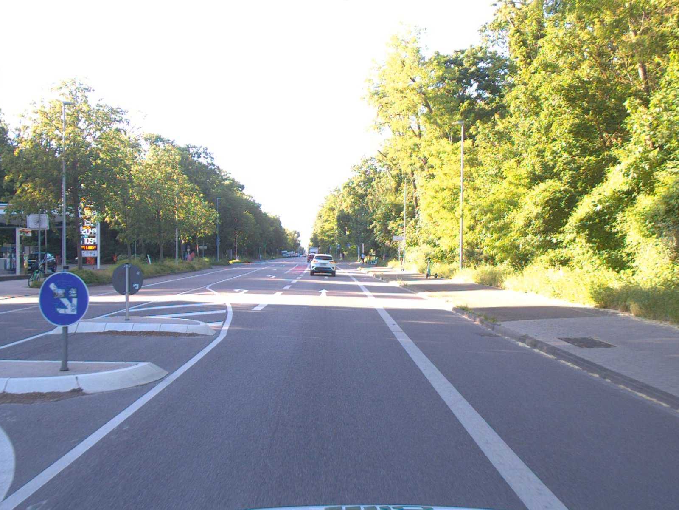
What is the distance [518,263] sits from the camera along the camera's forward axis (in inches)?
1188

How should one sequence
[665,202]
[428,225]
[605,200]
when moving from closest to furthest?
[665,202] → [605,200] → [428,225]

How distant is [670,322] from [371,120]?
156 feet

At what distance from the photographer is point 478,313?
17486 millimetres

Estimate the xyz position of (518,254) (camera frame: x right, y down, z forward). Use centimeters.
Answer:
(790, -3, 3016)

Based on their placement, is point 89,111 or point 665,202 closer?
point 665,202

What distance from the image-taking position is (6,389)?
23.6 ft

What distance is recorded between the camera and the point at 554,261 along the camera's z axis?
1054 inches

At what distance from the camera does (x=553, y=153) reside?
29908 mm

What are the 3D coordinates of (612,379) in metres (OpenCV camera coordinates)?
(3.48, 1.52, 8.74)

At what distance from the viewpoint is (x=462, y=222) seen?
39.9 m

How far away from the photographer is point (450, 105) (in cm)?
5132

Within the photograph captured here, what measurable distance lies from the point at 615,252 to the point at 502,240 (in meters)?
11.3

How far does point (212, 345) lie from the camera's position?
11.4m

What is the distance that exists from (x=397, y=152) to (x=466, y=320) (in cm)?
5696

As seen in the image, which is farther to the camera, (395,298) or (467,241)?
(467,241)

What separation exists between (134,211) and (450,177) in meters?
21.1

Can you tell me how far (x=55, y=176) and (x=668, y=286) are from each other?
27.7 m

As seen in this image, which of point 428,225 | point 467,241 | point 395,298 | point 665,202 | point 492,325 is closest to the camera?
point 492,325

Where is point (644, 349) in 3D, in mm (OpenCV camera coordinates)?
(4720, 1389, 10590)

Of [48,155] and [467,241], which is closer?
[48,155]

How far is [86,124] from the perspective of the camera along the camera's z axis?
128ft

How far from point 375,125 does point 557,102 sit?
32013 mm
